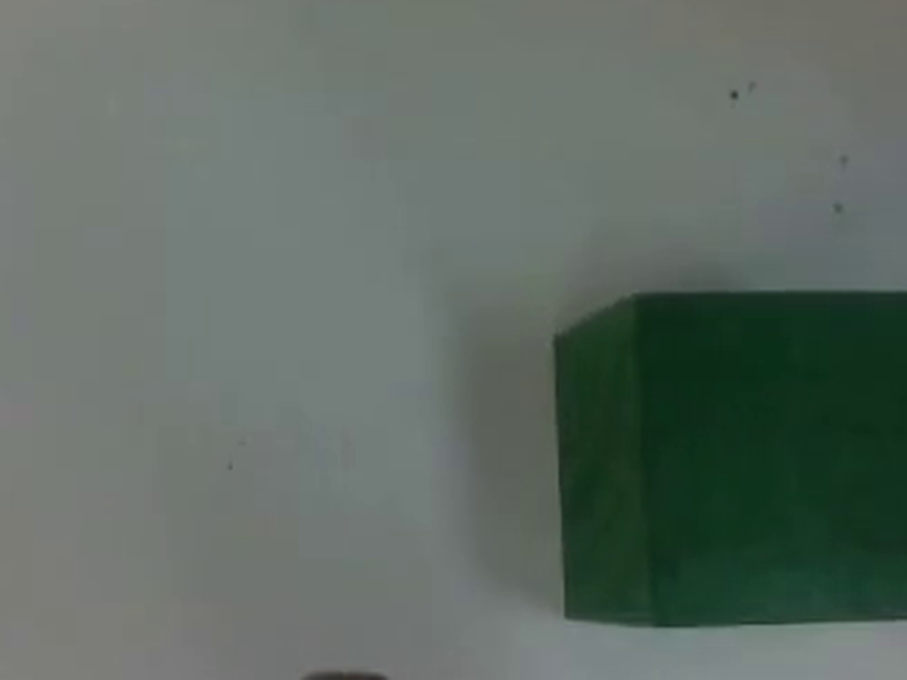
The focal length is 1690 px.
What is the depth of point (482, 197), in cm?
29.8
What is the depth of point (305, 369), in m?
0.287
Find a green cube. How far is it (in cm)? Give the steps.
Pixel: (759, 443)
Opposite edges: (758, 295), (770, 624)
Span in the image = √((770 − 758)² + (624 − 295)²) = 329 px
Actual span ≈ 4.8 cm
Depth = focal length × actual span / span in the image = 1690 × 4.8 / 329 = 24.7 cm
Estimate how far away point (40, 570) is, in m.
0.273
